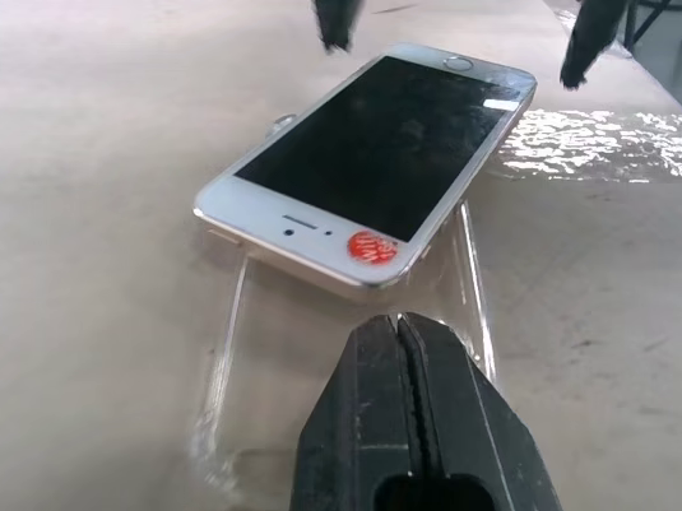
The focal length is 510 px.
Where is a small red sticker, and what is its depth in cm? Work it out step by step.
Position in the image: (370, 249)
Edge pixels: (349, 239), (391, 258)
Size in pixels = √((391 − 349)² + (258 − 239)²) = 46 px
Real size ≈ 1.0 cm
Distance = focal length × real size ÷ size in pixels = 510 × 1.0 ÷ 46 = 11.1 cm
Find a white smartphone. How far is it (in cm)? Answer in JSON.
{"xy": [342, 198], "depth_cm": 12.4}
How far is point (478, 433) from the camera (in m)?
0.06
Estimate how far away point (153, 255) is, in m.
0.13
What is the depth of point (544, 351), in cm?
11.6
